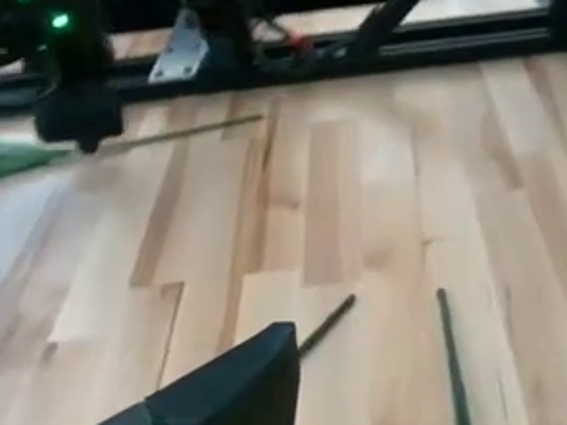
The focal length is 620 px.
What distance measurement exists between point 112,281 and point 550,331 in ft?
1.044

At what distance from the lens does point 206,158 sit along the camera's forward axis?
59.8 centimetres

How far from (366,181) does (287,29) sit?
24.6 cm

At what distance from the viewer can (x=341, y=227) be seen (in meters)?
0.486

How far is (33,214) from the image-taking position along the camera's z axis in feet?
1.913

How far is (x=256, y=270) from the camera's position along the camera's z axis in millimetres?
469

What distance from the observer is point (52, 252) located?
537 mm

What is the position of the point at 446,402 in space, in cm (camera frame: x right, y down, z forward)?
(9.4, 11.1, 34.7)

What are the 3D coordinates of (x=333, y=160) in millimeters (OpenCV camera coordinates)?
(46, -46, 556)

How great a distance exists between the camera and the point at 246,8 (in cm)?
65.1

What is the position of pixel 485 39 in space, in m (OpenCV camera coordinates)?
(0.215, -0.186, 0.644)

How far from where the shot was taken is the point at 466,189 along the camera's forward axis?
1.603 feet

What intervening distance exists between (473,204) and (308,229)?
0.429 ft

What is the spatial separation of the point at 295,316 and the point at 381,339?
0.064 metres

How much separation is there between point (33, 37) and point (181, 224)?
170 mm

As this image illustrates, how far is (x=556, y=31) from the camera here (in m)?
0.618

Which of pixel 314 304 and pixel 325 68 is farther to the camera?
pixel 325 68

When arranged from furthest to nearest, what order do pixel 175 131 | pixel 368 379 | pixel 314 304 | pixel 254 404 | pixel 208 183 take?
pixel 175 131
pixel 208 183
pixel 314 304
pixel 368 379
pixel 254 404

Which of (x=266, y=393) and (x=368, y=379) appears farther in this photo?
(x=368, y=379)

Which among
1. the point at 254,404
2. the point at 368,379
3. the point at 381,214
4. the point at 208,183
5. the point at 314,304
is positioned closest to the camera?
the point at 254,404

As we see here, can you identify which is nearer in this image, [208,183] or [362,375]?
[362,375]

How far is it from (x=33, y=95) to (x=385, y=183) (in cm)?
41.2

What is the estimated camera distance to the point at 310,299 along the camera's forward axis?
435mm
